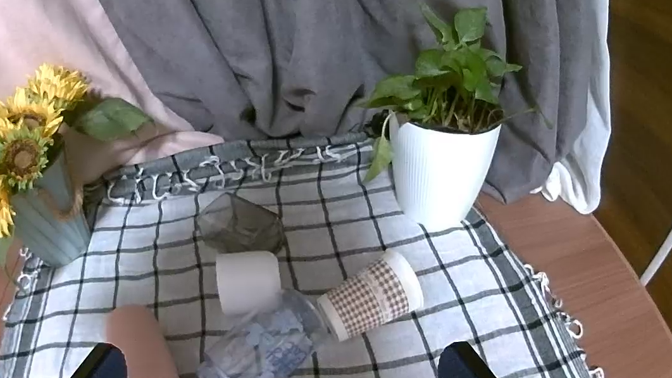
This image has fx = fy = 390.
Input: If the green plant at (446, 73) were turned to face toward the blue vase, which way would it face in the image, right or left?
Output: Left
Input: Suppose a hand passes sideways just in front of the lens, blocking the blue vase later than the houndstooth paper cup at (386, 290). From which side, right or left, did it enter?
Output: Right
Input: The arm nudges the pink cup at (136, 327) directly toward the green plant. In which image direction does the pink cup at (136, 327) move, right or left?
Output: Right
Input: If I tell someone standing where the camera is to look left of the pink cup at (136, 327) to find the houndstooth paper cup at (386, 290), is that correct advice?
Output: No
